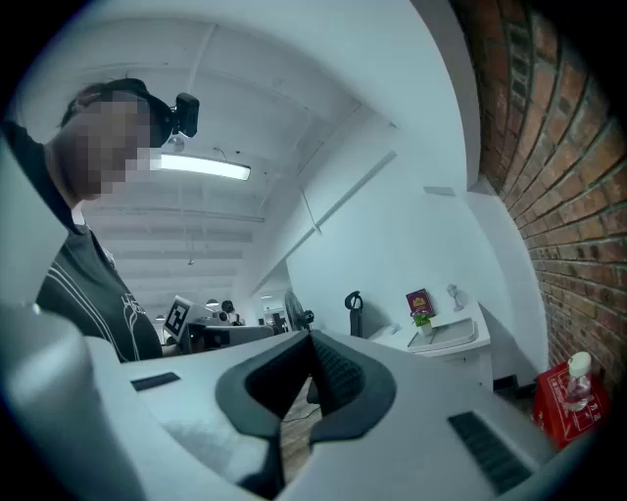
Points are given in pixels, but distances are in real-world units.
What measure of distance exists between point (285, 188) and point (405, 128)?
6.683 ft

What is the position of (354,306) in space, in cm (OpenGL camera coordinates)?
(36.2, -48.9, -126.6)

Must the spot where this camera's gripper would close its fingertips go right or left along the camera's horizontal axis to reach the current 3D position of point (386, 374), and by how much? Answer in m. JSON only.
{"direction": "right", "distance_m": 0.041}

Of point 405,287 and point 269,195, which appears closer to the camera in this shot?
point 405,287

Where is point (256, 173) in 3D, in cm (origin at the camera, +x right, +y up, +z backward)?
(-97.1, 133.0, -222.8)

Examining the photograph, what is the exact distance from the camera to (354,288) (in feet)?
4.770

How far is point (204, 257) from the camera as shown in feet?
11.883

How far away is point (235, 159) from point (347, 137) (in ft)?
5.296

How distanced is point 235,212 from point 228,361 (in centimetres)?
315.7

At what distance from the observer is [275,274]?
10.174 feet

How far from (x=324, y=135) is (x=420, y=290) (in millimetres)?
2089

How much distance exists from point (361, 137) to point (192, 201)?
2.869 m

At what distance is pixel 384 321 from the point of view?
117.9 centimetres

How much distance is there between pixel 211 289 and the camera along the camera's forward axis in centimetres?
473.2

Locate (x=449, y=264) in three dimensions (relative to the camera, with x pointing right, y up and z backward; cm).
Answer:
(94.0, -8.4, -81.8)

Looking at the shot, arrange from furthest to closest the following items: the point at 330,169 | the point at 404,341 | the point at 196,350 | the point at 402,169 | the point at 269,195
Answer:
1. the point at 269,195
2. the point at 330,169
3. the point at 402,169
4. the point at 404,341
5. the point at 196,350

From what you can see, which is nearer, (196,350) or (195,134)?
(196,350)

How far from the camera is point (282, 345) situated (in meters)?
0.088

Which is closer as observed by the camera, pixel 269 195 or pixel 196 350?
pixel 196 350

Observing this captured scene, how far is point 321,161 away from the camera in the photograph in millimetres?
1784

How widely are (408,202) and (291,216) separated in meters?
1.713

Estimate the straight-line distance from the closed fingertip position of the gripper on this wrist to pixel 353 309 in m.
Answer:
1.139

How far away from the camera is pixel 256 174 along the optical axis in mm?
2247

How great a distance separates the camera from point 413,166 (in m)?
0.970

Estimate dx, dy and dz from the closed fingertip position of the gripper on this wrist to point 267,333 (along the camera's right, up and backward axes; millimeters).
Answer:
(-57, -59, -79)

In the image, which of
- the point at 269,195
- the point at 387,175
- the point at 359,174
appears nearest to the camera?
the point at 387,175

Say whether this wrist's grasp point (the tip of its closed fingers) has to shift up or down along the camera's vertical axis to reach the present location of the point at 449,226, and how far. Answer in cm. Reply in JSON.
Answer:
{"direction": "up", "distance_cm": 23.6}
